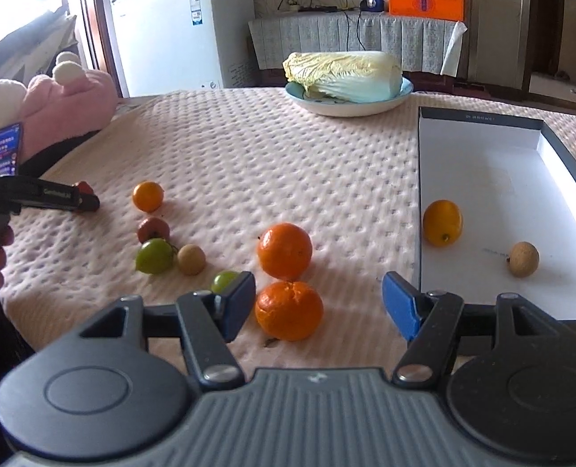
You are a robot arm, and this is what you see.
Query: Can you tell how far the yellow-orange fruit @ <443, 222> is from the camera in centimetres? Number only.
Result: 22.0
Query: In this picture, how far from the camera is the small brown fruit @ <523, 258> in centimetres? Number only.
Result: 18.8
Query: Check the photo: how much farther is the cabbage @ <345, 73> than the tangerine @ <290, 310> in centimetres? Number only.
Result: 25.3
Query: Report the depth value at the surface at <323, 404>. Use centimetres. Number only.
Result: 5.1
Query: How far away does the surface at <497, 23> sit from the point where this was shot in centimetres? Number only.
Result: 139.2
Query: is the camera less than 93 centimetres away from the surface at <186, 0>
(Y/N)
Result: N.
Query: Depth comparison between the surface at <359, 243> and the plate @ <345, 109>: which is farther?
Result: plate @ <345, 109>
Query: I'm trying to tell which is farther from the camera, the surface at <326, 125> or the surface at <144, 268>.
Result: surface at <326, 125>
